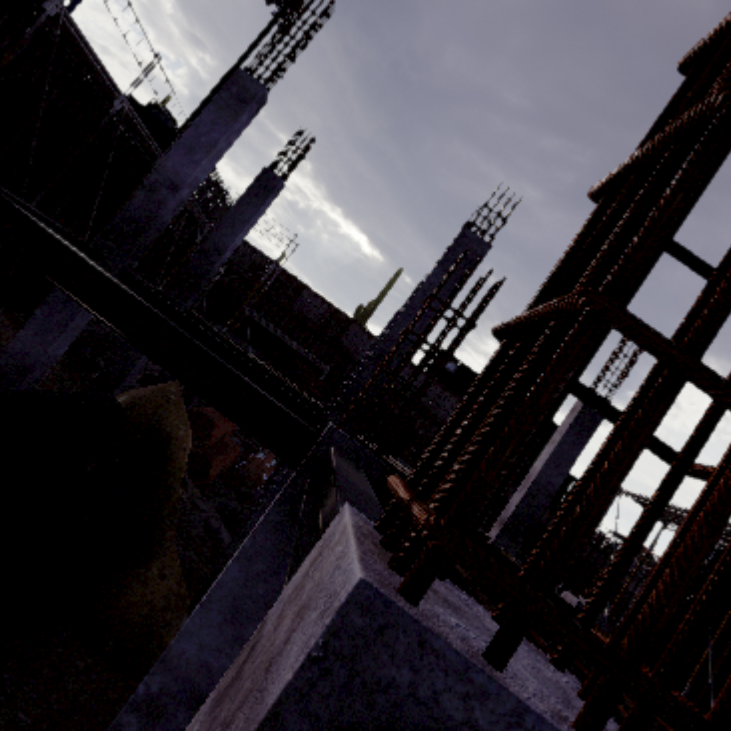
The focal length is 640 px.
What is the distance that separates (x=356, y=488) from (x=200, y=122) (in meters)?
9.22

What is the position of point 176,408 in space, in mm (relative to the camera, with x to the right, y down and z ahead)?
(-3678, 778, 12414)

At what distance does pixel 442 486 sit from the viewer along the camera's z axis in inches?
42.7

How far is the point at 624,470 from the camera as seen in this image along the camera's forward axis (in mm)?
947

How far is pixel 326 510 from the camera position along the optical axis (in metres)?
4.43

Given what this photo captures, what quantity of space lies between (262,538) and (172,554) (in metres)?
5.75

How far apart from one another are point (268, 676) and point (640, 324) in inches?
29.0

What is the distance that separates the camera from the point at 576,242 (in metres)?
1.42

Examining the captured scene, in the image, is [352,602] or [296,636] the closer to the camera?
[352,602]

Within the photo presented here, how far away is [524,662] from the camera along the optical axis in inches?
45.6

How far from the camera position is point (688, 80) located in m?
1.46

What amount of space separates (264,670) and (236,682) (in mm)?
209

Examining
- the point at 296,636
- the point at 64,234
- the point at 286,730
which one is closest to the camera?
the point at 286,730

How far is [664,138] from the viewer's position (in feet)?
3.72

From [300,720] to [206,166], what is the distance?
1145 cm

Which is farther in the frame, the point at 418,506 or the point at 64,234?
the point at 64,234

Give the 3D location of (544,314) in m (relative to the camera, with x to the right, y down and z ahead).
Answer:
(0.30, -0.09, 1.09)

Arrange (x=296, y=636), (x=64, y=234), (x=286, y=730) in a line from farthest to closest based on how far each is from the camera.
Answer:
(x=64, y=234), (x=296, y=636), (x=286, y=730)

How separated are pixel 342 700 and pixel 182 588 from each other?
34.3 feet

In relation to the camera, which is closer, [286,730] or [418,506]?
[286,730]

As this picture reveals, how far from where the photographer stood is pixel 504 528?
15.9m

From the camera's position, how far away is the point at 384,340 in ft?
35.9

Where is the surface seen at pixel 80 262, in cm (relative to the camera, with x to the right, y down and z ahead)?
(-278, -102, 603)
